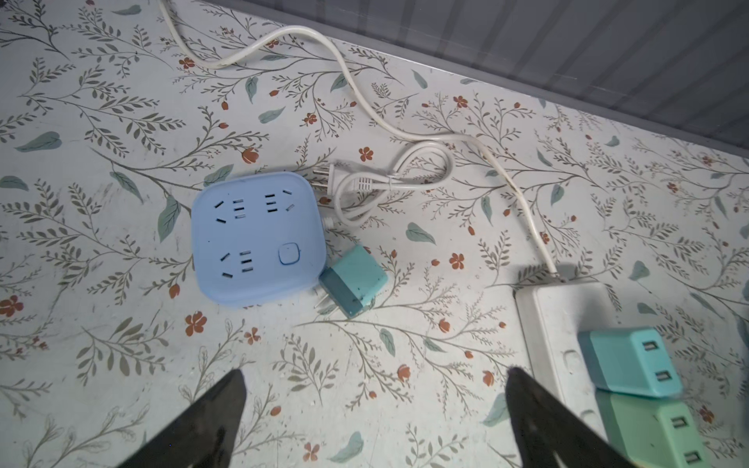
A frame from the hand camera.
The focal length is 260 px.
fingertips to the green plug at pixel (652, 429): 18.7 centimeters to the right; 10.1 centimeters down; 3.9 centimeters forward
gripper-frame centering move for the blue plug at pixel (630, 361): 18.4 centimeters to the right; 7.2 centimeters down
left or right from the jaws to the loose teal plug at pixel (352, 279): left
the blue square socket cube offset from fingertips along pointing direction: 12.4 centimeters
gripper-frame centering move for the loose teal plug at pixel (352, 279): 1.6 centimeters to the left; 3.9 centimeters down
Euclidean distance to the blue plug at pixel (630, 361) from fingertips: 20.8 centimeters
